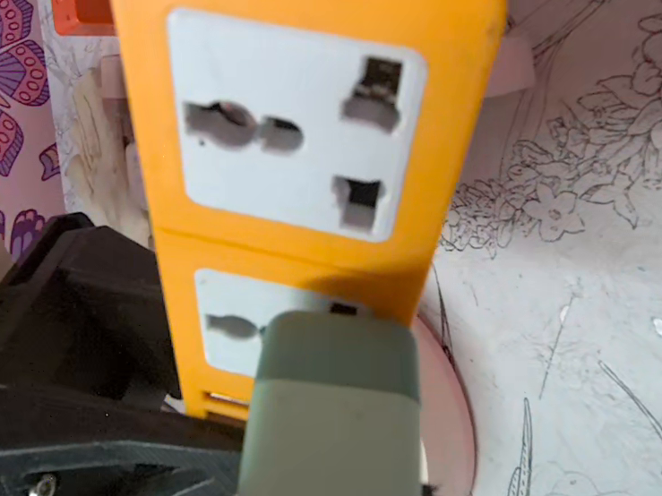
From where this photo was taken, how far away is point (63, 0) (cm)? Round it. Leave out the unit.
43
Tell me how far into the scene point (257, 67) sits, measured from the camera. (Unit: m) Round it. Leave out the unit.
0.08
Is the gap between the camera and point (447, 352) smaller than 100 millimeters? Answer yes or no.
no
